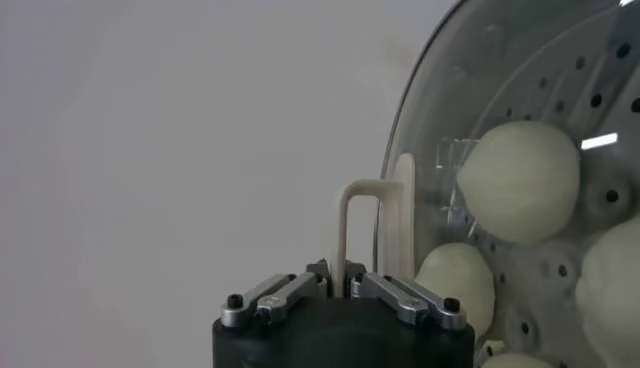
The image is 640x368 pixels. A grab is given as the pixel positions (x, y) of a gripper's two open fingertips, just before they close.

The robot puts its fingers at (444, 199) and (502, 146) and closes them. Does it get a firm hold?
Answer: No

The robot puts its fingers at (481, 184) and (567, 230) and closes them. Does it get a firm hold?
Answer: Yes

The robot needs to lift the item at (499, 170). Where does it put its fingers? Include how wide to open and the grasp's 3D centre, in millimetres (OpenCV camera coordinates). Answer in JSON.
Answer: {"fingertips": [[513, 113], [524, 253]], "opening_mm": 90, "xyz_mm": [125, -3, 207]}

